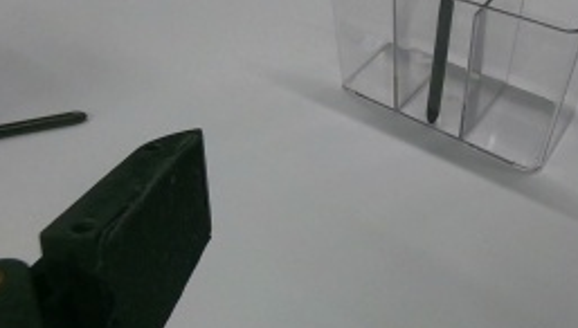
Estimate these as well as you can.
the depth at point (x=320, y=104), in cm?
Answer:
29.1cm
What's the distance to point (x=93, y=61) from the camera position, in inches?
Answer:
14.1in
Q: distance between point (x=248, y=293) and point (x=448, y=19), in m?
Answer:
0.148m
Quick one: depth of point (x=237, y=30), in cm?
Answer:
35.9cm
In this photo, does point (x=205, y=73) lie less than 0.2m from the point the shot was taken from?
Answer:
No
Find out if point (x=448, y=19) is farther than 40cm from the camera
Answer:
No
